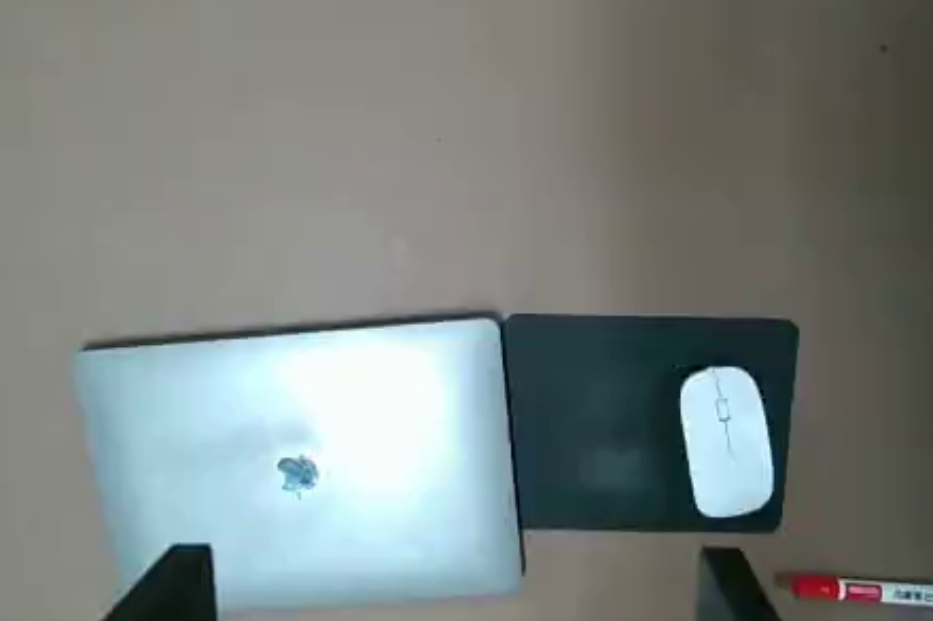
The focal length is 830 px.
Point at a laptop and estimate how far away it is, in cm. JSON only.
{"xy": [340, 458], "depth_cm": 59.6}
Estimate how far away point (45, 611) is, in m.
0.633
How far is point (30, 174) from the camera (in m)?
0.566
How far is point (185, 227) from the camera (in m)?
0.572
